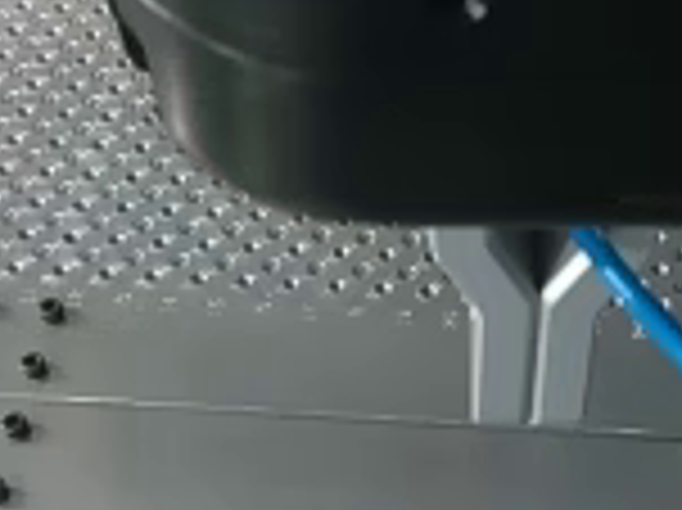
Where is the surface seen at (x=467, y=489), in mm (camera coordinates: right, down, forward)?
(48, 90, 517)

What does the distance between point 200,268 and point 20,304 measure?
7.7 cm

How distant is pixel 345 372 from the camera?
0.559 meters

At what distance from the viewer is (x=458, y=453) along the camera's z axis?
1.734 ft

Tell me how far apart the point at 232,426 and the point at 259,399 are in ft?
0.055

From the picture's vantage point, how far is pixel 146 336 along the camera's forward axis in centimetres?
57.5

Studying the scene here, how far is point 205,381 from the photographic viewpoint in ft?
1.828

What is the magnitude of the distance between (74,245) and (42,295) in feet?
0.099

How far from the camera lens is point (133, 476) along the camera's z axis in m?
0.527

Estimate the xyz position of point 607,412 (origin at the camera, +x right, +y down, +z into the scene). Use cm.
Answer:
(10.6, 6.3, 54.0)

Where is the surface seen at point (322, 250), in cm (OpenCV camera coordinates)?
(-0.8, -0.2, 60.6)

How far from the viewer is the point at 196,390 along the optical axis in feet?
1.817

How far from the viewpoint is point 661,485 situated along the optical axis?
51.5cm

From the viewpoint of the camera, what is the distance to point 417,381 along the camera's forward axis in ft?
1.817

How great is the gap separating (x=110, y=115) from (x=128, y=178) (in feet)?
0.149

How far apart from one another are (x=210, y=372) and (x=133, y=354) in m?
0.034

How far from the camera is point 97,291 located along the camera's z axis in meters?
0.593
